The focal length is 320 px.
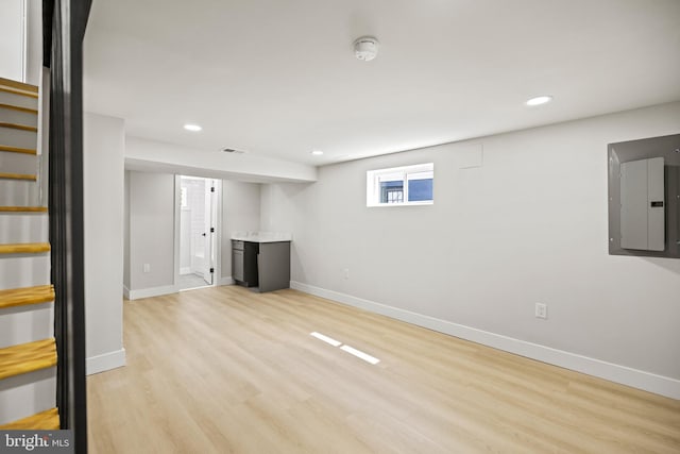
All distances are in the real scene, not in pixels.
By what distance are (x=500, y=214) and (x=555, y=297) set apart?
884 mm

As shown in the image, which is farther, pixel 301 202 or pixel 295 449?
pixel 301 202

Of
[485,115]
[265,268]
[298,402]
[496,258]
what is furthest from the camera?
[265,268]

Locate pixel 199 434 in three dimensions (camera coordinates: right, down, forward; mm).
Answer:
(-831, 1223, 1876)

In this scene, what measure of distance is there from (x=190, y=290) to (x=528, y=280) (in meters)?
5.01

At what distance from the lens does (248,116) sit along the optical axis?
2703 millimetres

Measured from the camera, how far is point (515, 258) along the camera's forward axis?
308 centimetres

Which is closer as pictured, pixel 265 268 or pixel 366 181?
pixel 366 181

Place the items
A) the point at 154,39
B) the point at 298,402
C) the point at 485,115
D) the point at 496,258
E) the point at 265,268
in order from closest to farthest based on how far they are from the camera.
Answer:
the point at 154,39 → the point at 298,402 → the point at 485,115 → the point at 496,258 → the point at 265,268

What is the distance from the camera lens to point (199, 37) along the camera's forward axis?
1.54 m

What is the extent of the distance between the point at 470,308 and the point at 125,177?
5.18 meters

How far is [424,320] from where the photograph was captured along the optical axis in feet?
12.3

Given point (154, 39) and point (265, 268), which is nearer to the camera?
point (154, 39)

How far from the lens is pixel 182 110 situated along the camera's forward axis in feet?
8.32

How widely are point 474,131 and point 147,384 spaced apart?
3566 millimetres

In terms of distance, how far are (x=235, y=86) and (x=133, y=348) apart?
2657 mm

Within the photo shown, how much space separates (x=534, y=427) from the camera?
1.96m

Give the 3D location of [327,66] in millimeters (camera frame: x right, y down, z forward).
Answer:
(-70, -916, 1814)

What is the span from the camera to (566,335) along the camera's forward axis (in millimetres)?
2777

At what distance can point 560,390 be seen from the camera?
2.39m

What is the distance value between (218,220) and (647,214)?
576 centimetres

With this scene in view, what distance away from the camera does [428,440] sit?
6.06ft

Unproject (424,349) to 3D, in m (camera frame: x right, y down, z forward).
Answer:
(0.83, 1.20, 3.13)
